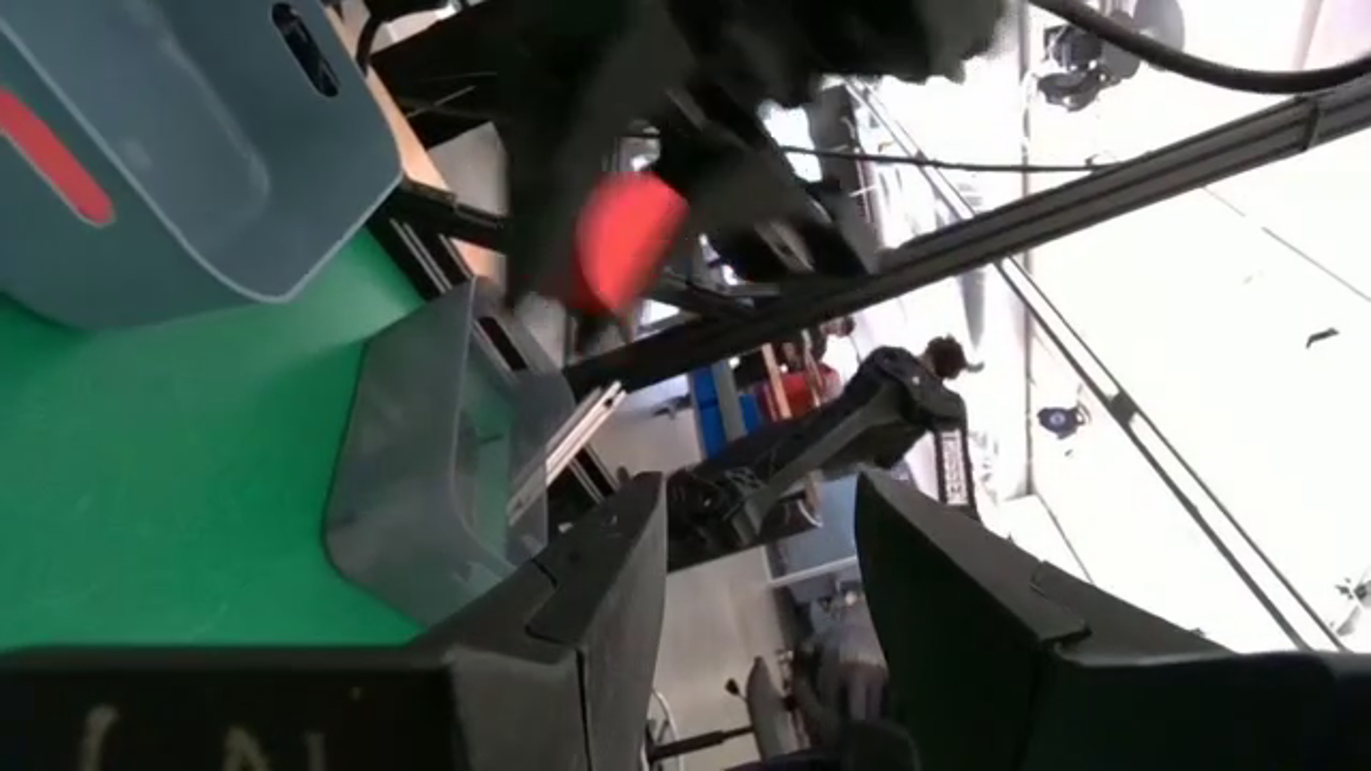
How far does the small notched red plastic block at 635,210 extend at its longest?
=> I'd put the small notched red plastic block at 635,210 at 40mm.
